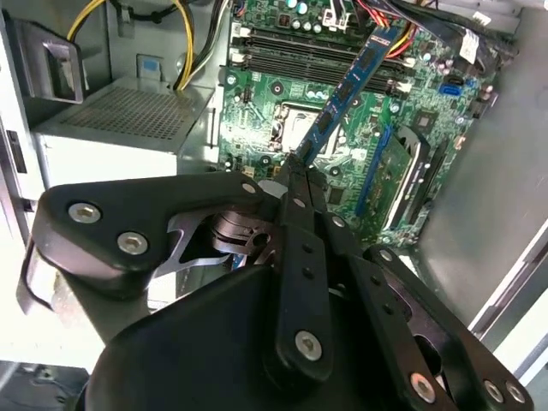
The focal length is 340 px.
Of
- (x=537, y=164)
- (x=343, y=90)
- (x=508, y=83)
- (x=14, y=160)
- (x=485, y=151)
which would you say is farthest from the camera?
(x=485, y=151)

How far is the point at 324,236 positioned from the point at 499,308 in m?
0.21

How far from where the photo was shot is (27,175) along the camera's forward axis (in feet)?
0.65

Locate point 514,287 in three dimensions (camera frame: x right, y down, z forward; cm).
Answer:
(17.1, 5.9, 23.8)

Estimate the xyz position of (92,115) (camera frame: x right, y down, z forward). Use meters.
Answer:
(-0.122, -0.060, 0.228)

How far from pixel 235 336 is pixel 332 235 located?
0.06m

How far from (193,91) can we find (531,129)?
283 millimetres

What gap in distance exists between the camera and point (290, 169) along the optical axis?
155 millimetres

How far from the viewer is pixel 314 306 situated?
2.90 inches

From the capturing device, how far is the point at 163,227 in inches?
3.18

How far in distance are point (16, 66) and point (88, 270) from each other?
0.16 m

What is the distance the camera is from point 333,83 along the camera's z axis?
1.016 feet

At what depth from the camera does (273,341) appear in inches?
2.44

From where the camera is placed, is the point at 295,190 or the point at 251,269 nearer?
the point at 251,269

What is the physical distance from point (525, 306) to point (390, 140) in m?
0.17

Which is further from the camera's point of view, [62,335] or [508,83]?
[508,83]

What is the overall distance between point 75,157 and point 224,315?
0.581 feet

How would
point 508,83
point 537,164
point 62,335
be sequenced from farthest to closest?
1. point 508,83
2. point 537,164
3. point 62,335

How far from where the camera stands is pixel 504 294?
9.59 inches

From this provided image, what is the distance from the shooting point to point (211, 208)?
0.10 metres

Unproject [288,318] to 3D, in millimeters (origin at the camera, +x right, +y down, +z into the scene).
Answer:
(3, 22, 67)

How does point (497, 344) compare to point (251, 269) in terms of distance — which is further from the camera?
point (497, 344)

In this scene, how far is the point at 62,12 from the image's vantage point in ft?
0.74
